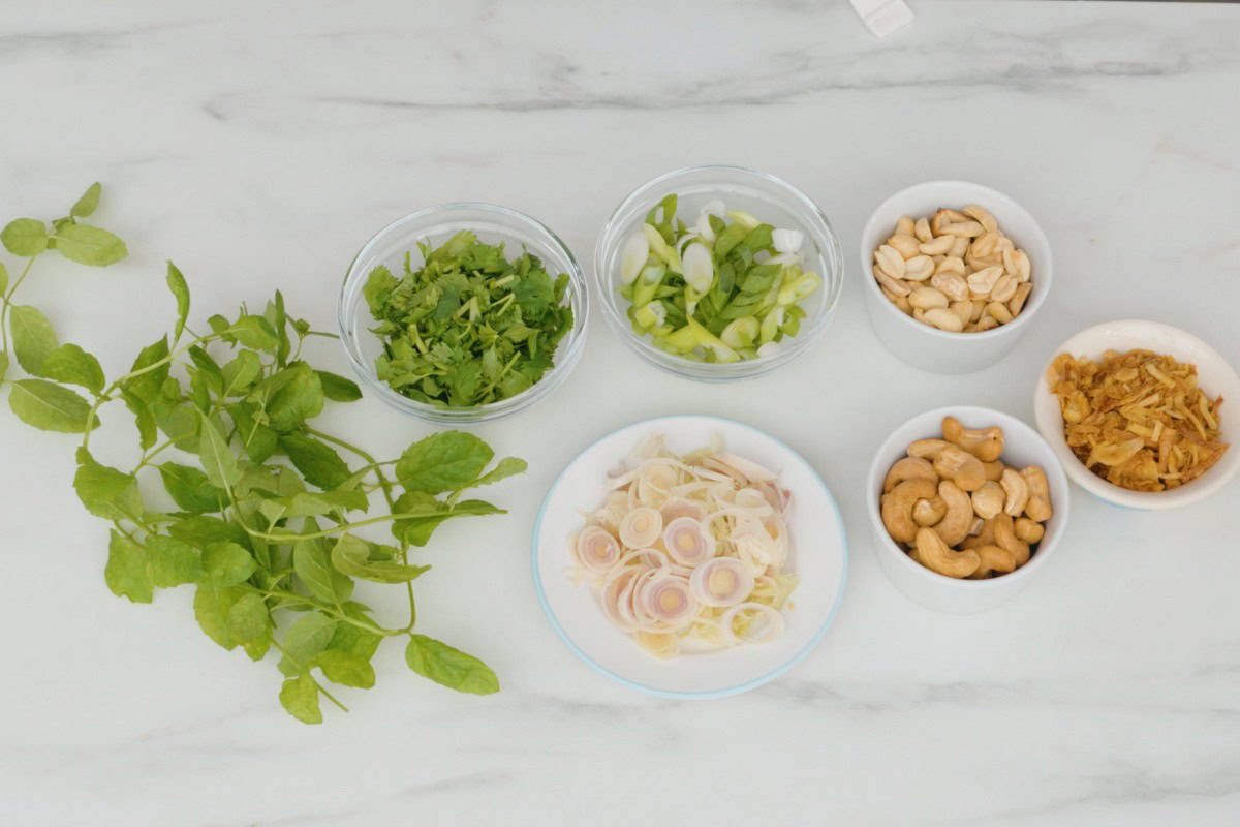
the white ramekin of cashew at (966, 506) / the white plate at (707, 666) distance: 12.9 centimetres
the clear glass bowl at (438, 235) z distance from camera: 86.9 centimetres
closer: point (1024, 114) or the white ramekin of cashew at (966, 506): the white ramekin of cashew at (966, 506)
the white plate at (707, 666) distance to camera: 77.7 centimetres
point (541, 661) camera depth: 79.5 centimetres
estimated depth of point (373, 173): 89.5 centimetres
